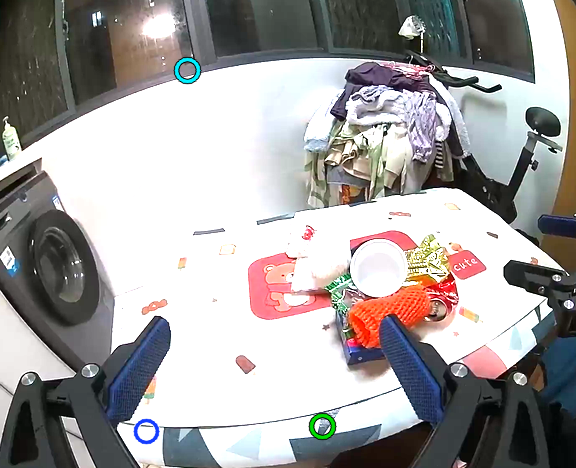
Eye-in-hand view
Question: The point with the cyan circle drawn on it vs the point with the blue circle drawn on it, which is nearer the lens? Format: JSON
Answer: {"estimate": "point with the blue circle drawn on it"}

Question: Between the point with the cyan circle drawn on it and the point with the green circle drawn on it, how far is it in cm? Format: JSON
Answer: {"estimate_cm": 136}

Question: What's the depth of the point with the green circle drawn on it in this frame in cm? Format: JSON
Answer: {"estimate_cm": 26}

